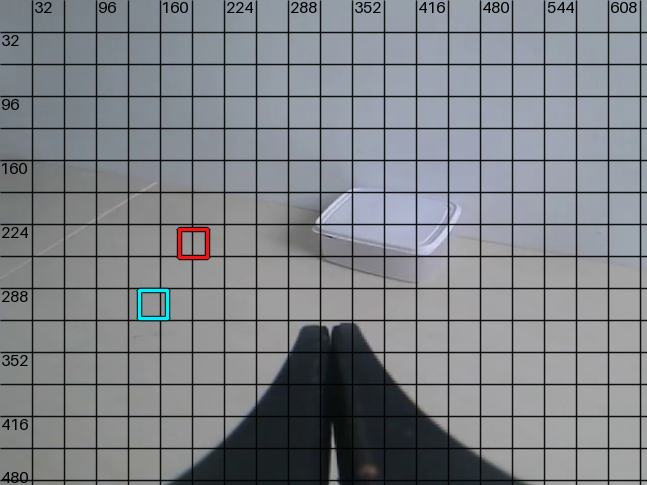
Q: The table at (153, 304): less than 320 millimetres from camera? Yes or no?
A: No
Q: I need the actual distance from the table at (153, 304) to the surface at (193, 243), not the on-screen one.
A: 154 millimetres
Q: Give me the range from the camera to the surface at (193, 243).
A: 847 millimetres
